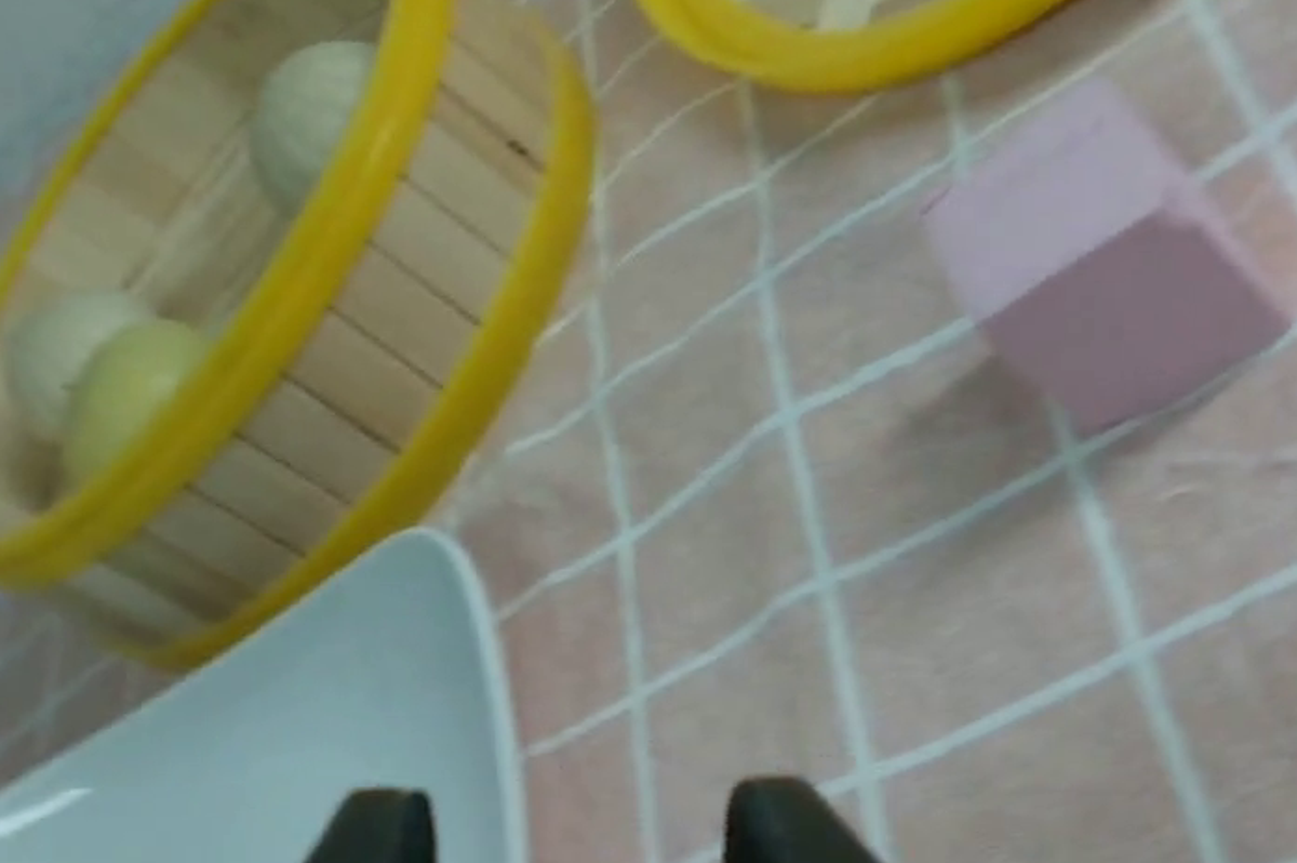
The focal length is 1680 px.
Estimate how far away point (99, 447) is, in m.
0.435
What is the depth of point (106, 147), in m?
0.566
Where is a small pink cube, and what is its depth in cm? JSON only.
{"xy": [1117, 302], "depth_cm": 24.8}
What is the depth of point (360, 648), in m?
0.381
